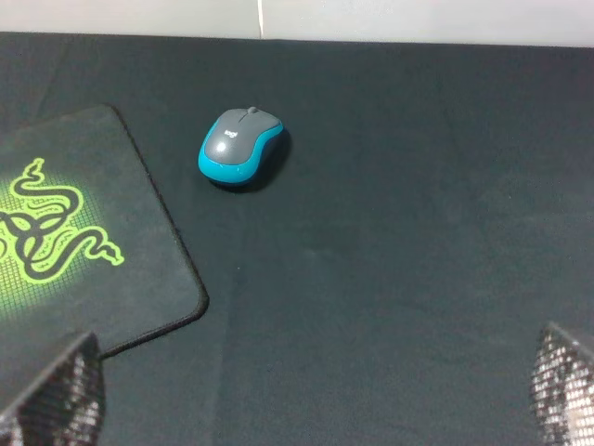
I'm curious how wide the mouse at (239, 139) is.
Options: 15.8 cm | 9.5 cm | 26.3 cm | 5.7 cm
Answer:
5.7 cm
